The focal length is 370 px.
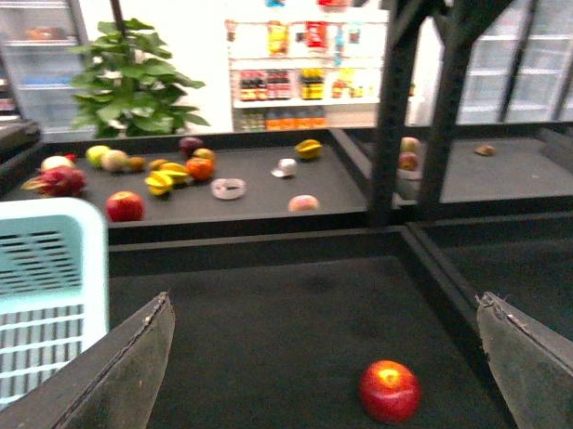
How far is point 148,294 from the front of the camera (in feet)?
2.411

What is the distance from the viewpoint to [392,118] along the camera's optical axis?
74.3 centimetres

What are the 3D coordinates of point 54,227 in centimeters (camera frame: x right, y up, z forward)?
(-22.3, -1.3, 35.3)

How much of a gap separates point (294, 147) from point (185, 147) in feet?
1.382

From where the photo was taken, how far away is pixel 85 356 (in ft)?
0.232

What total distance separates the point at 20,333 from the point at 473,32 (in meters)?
0.835

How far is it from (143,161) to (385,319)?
1.008 metres

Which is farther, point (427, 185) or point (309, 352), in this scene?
point (427, 185)

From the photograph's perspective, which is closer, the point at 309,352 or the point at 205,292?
the point at 309,352

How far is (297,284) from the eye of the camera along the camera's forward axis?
76.4 centimetres

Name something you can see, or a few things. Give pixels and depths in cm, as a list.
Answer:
- red apple [390, 392]: 49.2 cm

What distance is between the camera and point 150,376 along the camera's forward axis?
0.084m

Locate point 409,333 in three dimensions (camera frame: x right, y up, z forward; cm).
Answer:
(21.8, -21.2, 65.0)

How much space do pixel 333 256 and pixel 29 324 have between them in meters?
0.570

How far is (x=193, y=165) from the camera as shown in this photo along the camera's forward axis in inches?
47.45

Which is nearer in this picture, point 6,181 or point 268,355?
point 268,355

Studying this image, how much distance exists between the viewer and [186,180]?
1.201m

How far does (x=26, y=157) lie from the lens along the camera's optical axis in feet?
4.133
